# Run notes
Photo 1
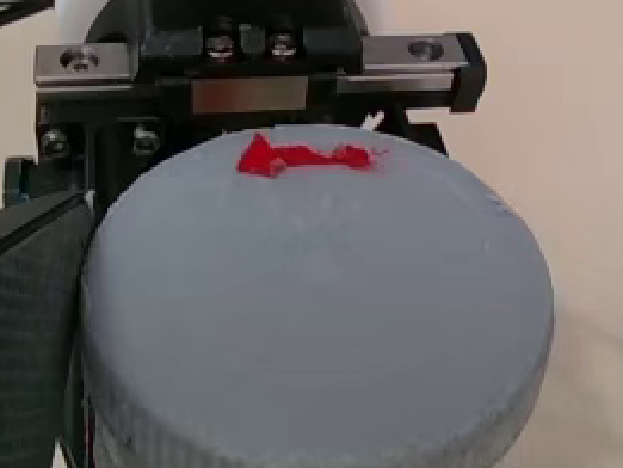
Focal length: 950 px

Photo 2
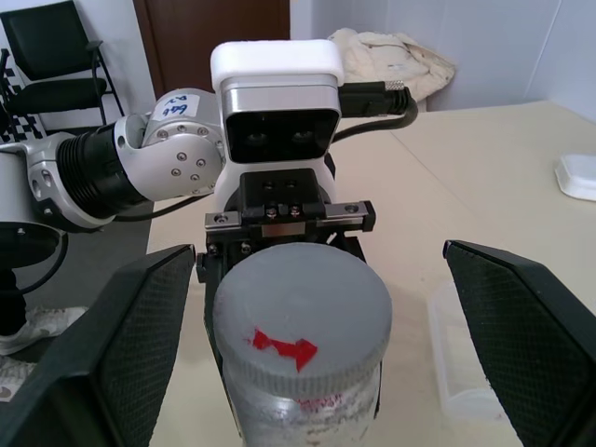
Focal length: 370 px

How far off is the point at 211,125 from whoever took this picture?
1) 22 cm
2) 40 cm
1) 22 cm
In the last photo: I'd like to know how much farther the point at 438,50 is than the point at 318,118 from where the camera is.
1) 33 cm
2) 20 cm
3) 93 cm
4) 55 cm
3) 93 cm
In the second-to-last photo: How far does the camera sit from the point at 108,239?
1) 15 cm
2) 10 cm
2) 10 cm
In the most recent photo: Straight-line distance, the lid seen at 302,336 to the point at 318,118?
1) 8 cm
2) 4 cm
1) 8 cm
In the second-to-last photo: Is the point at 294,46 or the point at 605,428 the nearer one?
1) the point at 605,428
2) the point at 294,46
2) the point at 294,46
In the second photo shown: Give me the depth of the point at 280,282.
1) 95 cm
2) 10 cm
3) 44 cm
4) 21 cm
2) 10 cm
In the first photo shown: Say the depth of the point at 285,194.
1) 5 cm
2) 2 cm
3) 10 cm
3) 10 cm
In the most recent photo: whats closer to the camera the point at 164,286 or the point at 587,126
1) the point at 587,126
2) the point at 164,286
2) the point at 164,286
